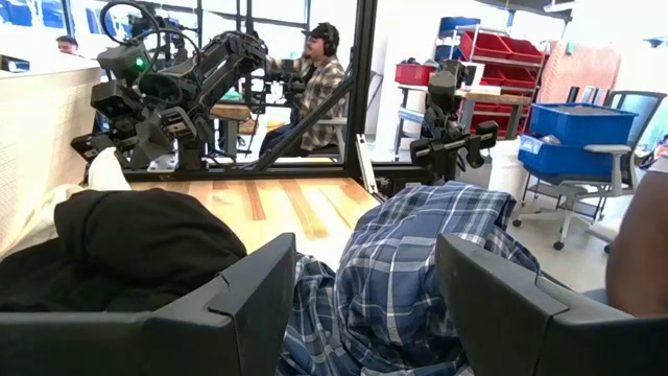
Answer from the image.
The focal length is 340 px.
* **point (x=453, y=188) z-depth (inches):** 10.1
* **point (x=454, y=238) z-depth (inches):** 3.8
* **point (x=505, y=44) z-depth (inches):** 133.5
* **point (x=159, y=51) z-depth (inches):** 23.0
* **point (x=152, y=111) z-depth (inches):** 22.1
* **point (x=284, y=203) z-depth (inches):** 28.1
